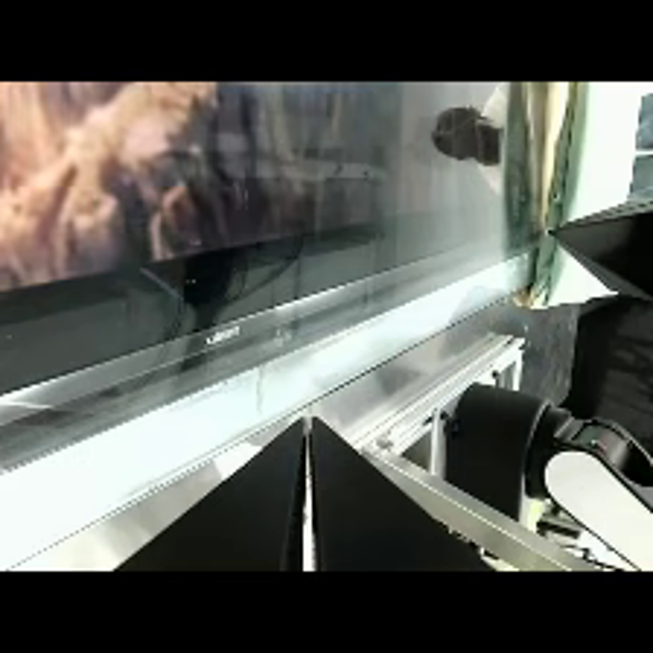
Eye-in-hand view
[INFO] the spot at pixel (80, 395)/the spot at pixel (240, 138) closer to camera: the spot at pixel (80, 395)
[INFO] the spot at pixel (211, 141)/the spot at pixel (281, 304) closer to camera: the spot at pixel (211, 141)
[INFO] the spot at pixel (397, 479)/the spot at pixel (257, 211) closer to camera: the spot at pixel (257, 211)
